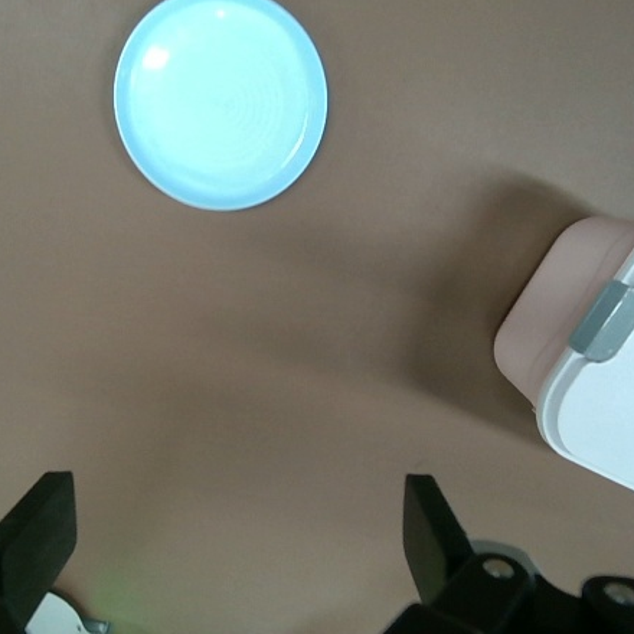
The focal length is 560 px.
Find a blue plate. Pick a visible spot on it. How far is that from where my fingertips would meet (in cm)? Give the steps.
Where the fingertips would meet: at (238, 505), depth ≈ 16.4 cm
Blue plate: at (219, 90), depth ≈ 49.7 cm
Forward = object depth − fingertip depth = 49.7 − 16.4 = 33.3 cm
Right of the fingertips ≈ -3.8 cm
Down from the fingertips ≈ -24.4 cm
Distance = √(forward² + right² + down²) = √(33.3² + (-3.8)² + (-24.4)²) = 41.5 cm
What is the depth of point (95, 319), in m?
0.549
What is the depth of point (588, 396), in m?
0.464
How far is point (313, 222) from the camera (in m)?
0.549
